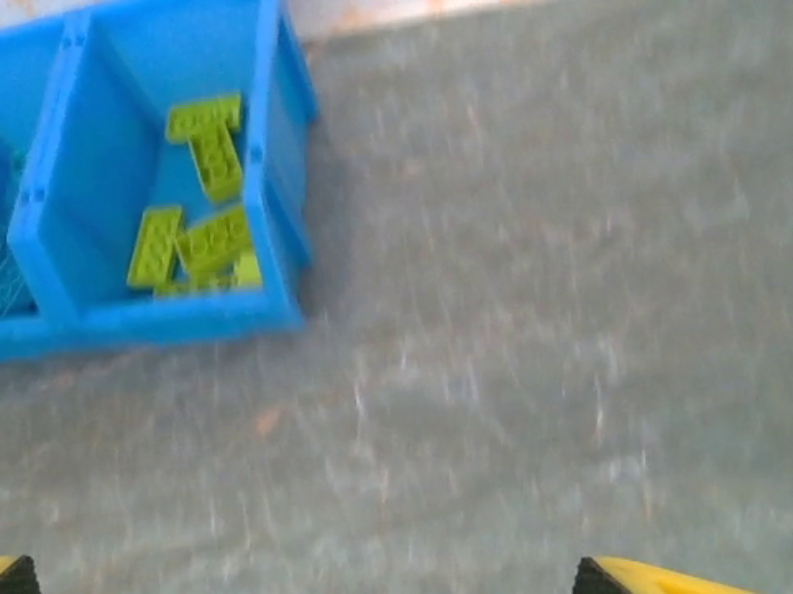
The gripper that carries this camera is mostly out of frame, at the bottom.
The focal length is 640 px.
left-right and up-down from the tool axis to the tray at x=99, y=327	left by 12.9 centimeters, down by 9.5 centimeters
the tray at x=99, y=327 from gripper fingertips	34.3 centimeters
